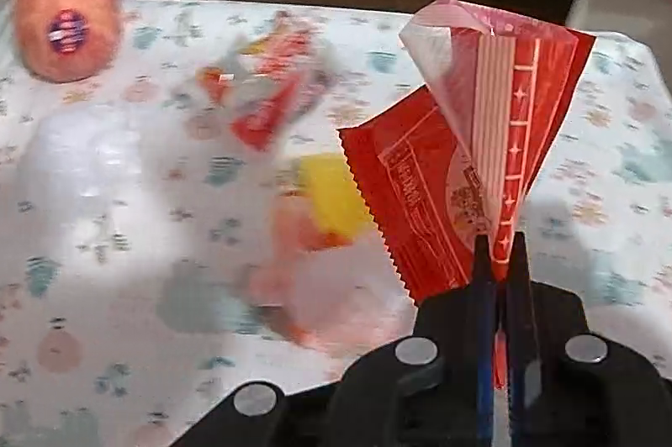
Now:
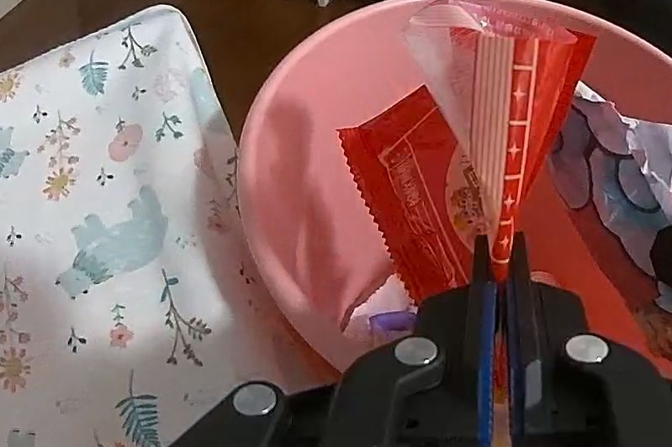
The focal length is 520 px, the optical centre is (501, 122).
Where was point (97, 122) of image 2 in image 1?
[610, 91]
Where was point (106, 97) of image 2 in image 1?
[610, 79]
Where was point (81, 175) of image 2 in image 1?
[609, 118]
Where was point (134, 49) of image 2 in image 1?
[622, 57]
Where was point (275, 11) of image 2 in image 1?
hidden
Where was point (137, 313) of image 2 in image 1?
out of view
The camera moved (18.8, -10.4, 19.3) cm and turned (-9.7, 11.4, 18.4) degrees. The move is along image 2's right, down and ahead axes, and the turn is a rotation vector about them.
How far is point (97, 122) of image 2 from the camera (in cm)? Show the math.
Match in image 1: (610, 91)
Lens distortion: too large to triangulate
Depth ≈ 20.5 cm
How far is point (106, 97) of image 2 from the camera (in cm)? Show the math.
Match in image 1: (610, 79)
Lens distortion: too large to triangulate
Depth ≈ 21.5 cm
